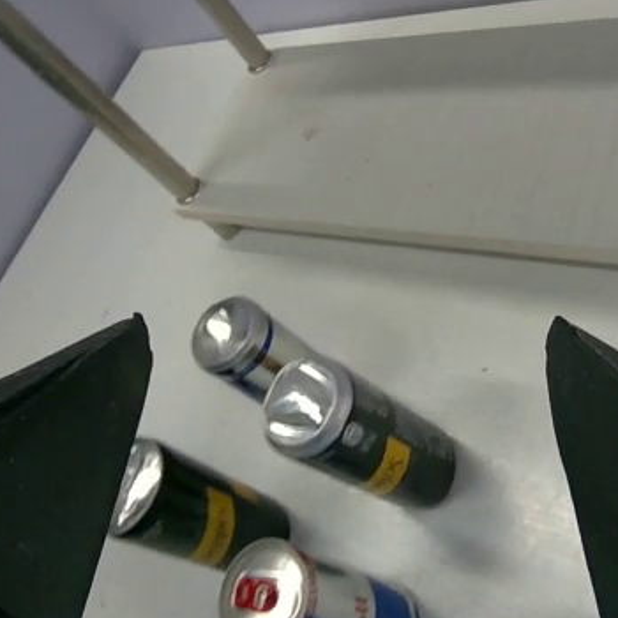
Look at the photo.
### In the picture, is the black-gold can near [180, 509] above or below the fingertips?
In the picture, the black-gold can near [180, 509] is below the fingertips.

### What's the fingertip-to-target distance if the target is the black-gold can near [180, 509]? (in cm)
About 29.0 centimetres straight-line.

